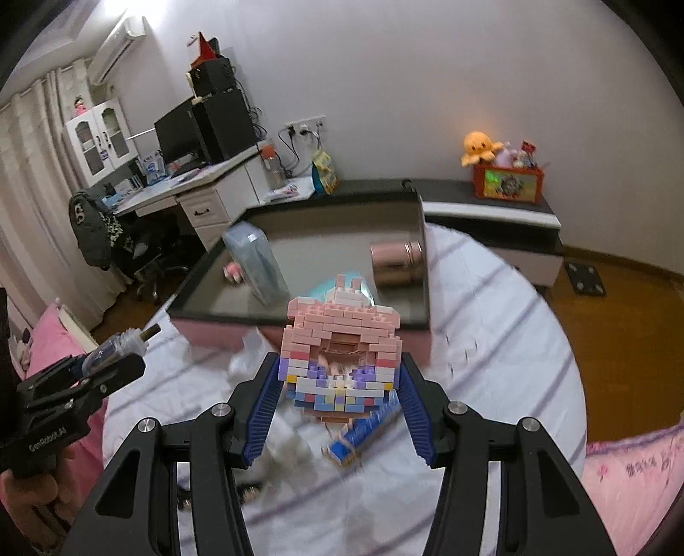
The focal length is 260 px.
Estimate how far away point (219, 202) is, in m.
1.090
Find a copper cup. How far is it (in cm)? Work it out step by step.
Pixel: (397, 263)
Edges: (372, 266), (423, 262)
Apparent span = sqrt((423 - 372)^2 + (266 - 262)^2) = 51 px
Actual span ≈ 5.2 cm
Distance from the camera = focal length * actual span / apparent span = 260 * 5.2 / 51 = 26.5 cm
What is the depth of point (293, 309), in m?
0.111
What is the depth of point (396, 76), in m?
0.897
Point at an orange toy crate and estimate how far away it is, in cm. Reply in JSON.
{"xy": [507, 184], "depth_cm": 89.8}
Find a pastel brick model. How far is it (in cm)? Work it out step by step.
Pixel: (340, 350)
Edges: (282, 340), (400, 357)
Apparent span = sqrt((400 - 282)^2 + (357 - 340)^2) = 119 px
Actual span ≈ 4.9 cm
Distance from the camera = focal length * actual span / apparent span = 260 * 4.9 / 119 = 10.7 cm
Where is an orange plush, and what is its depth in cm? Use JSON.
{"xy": [478, 145], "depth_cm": 87.1}
